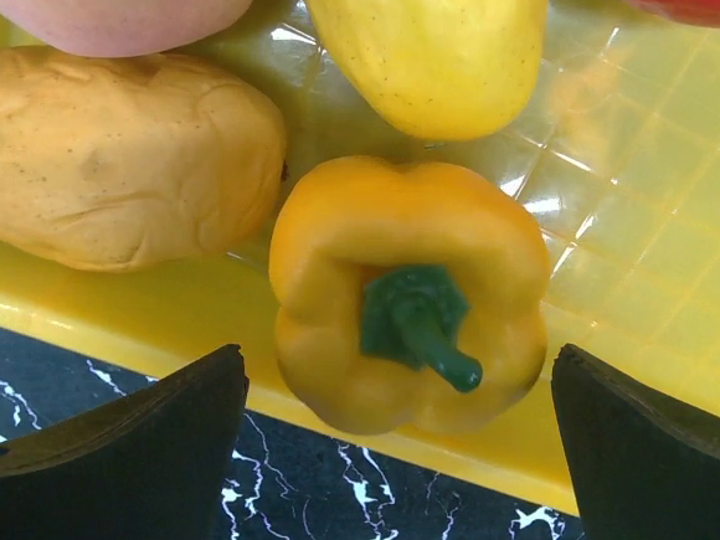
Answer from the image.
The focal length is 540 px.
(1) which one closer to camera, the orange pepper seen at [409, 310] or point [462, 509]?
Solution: the orange pepper seen at [409, 310]
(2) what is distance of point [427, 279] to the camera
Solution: approximately 125 millimeters
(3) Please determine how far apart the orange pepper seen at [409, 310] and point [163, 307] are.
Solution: approximately 85 millimeters
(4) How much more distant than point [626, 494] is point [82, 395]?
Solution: approximately 150 millimeters
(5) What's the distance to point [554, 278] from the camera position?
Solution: approximately 203 millimeters
